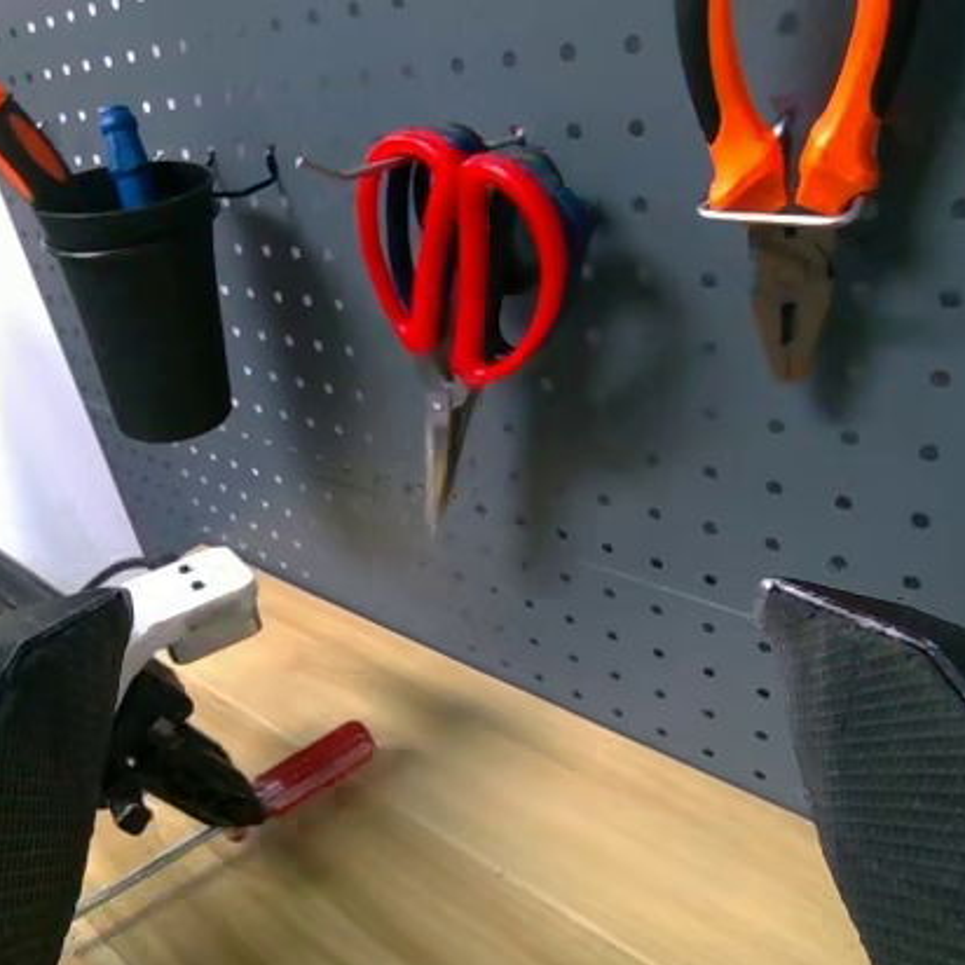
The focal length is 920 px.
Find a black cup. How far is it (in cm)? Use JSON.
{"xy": [141, 268], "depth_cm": 40.4}
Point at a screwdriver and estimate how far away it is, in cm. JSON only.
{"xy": [1, 127], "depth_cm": 37.2}
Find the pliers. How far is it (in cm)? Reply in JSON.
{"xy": [790, 223], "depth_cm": 26.1}
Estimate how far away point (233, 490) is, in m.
0.648
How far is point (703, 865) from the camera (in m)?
0.389
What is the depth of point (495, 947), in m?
0.383
